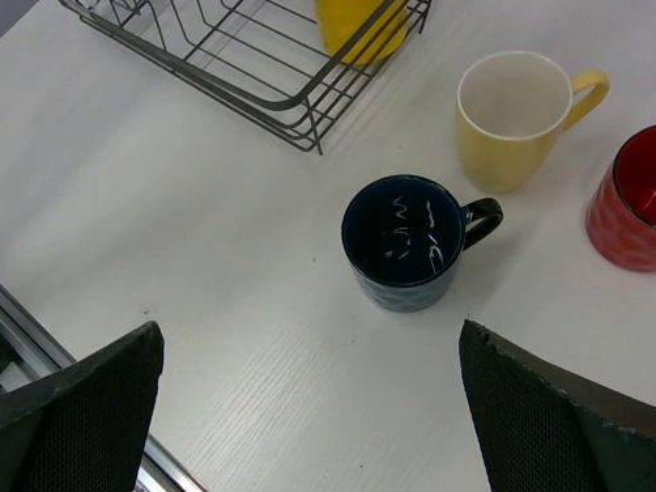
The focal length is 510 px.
What depth does the camera see the aluminium rail near [18, 330] at (millimetres)? Format: JSON
Answer: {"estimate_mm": 485}
Tell me the distance from the camera to the dark blue mug near [403, 241]. (Unit: millimetres) Format: JSON
Answer: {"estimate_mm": 444}
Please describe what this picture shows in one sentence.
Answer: Several cups and mugs in different colours stand on a white surface beside a wire rack, with the two dark fingers of a gripper visible at the lower edges.
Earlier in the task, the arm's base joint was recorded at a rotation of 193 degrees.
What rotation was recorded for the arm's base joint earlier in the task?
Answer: The base joint was recorded at a rotation of 193 degrees.
Please give distance of pixel [429, 46] from the dark blue mug near [403, 241]. (Unit: millimetres) Format: JSON
Answer: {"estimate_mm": 222}
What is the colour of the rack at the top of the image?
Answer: Dark grey or black
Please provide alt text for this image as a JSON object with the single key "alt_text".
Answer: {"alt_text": "Overhead view of colourful mugs and a wire rack on a white surface, seen between two dark gripper fingers"}
